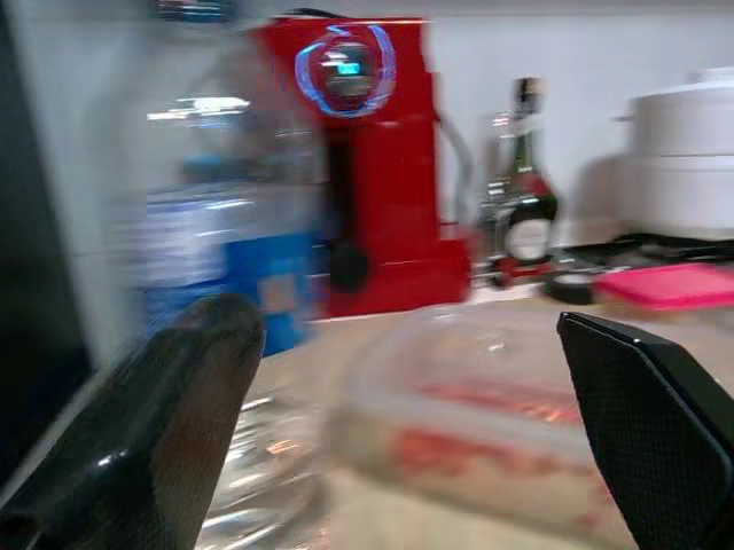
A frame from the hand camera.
Which object has the greater depth, point 709,407 or point 233,311?
Options: point 233,311 | point 709,407
point 233,311
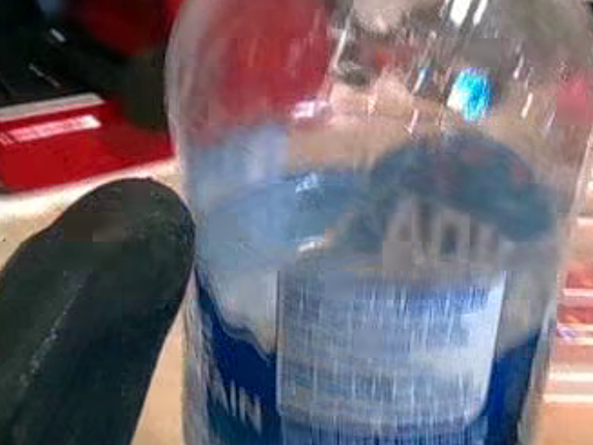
Which object has the greater depth, point 532,191 or point 115,424?
Options: point 115,424 | point 532,191
point 532,191
